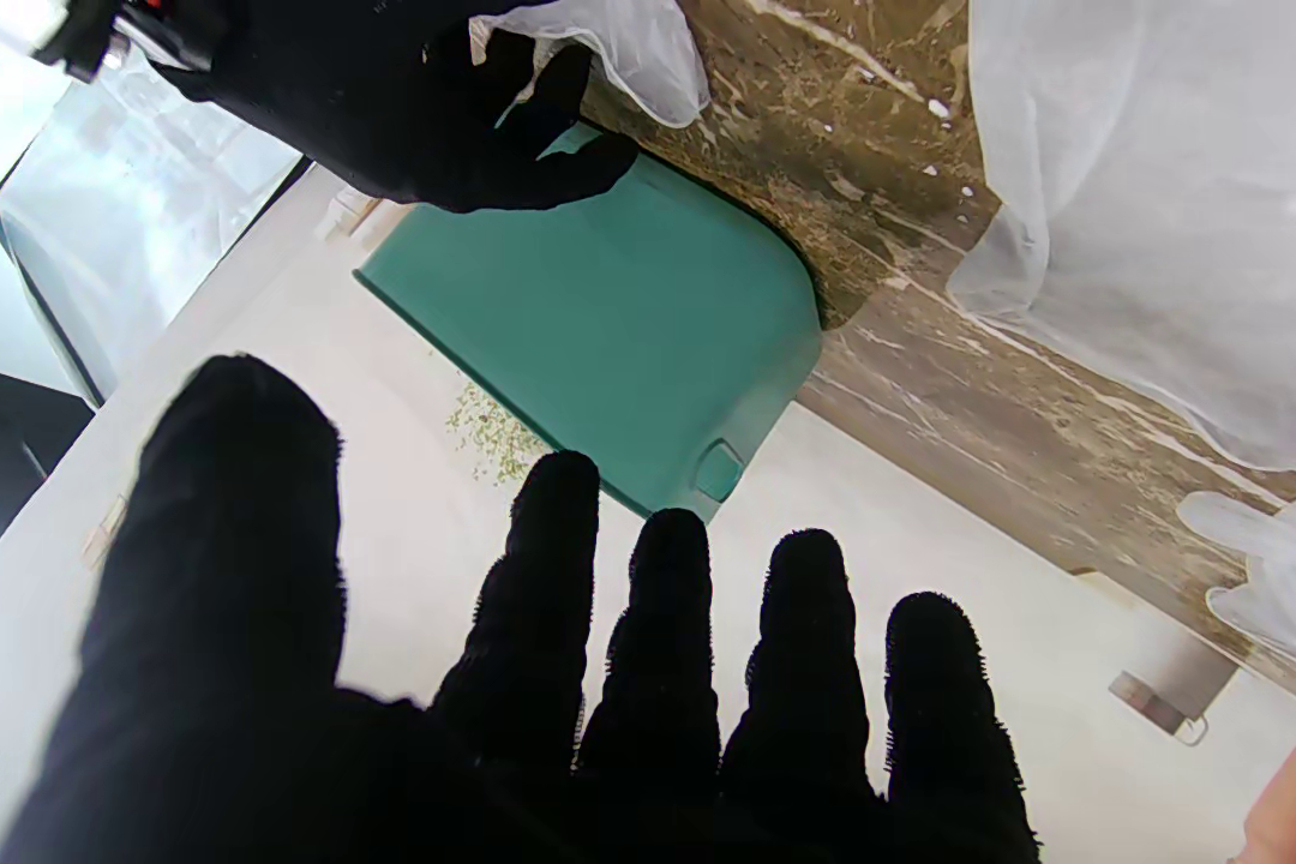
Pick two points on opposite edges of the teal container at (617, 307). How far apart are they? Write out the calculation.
Physical size ≈ 14.2 cm
Edges: (516, 416), (702, 188)
Apparent size = √((702 − 516)² + (416 − 188)²) = 294 px
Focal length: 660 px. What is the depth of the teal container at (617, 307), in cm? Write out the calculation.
Distance = focal length × physical size / apparent size = 660 × 14.2 / 294 = 31.9 cm
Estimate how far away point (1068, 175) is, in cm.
16.7
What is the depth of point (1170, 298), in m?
0.178
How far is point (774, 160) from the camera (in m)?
0.264
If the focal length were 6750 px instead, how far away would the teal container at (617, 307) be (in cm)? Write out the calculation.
Distance = focal length × physical size / apparent size = 6750 × 14.2 / 294 = 326.0 cm
